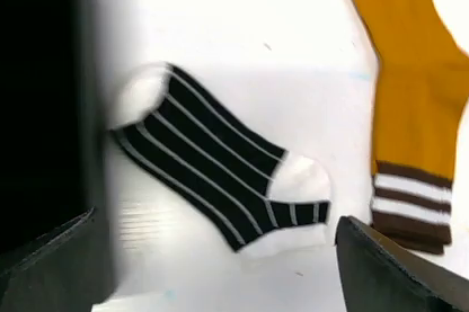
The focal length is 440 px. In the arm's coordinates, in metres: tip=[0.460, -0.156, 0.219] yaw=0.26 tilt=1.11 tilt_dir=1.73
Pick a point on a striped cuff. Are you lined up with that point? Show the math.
Striped cuff: at (412, 197)
Spot straight below the gripper: (181, 249)
Offset right in the picture: about 0.193 m
Offset up in the picture: about 0.046 m
Picture right, in the arm's axes = (cos(yaw), sin(yaw)) = (cos(0.26), sin(0.26)) = (0.966, 0.257)
Picture up, in the arm's axes = (-sin(yaw), cos(yaw)) = (-0.257, 0.966)
Move = offset right * picture right + offset up * picture up = 0.193 * (0.966, 0.257) + 0.046 * (-0.257, 0.966) = (0.175, 0.094) m
New position = tip + move = (0.460, -0.156) + (0.175, 0.094) = (0.635, -0.062) m
Length of the move = sqrt(0.175^2 + 0.094^2) = 0.199 m
Lined up (within 0.02 m)? 0.199 >= 0.02, so no
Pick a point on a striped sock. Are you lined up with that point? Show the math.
Striped sock: at (264, 194)
Spot straight below the gripper: (181, 249)
Offset right in the picture: about 0.064 m
Offset up in the picture: about 0.044 m
Picture right, in the arm's axes = (cos(yaw), sin(yaw)) = (cos(0.26), sin(0.26)) = (0.966, 0.257)
Picture up, in the arm's axes = (-sin(yaw), cos(yaw)) = (-0.257, 0.966)
Move = offset right * picture right + offset up * picture up = 0.064 * (0.966, 0.257) + 0.044 * (-0.257, 0.966) = (0.051, 0.059) m
New position = tip + move = (0.460, -0.156) + (0.051, 0.059) = (0.511, -0.097) m
Length of the move = sqrt(0.051^2 + 0.059^2) = 0.078 m
Lined up (within 0.02 m)? 0.078 >= 0.02, so no
